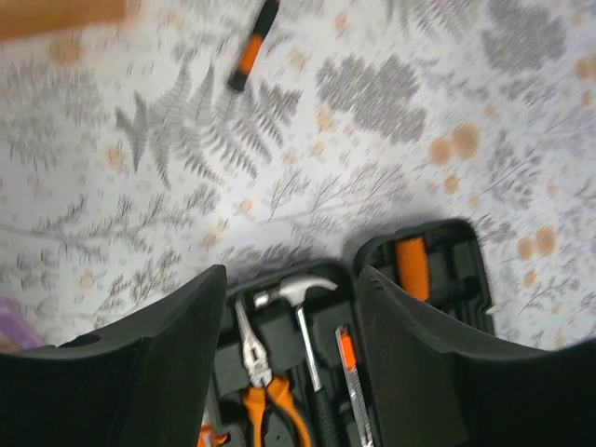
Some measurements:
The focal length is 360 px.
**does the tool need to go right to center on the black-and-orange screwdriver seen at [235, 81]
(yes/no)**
no

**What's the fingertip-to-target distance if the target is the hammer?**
15.5 cm

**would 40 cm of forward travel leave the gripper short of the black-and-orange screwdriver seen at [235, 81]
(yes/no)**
no

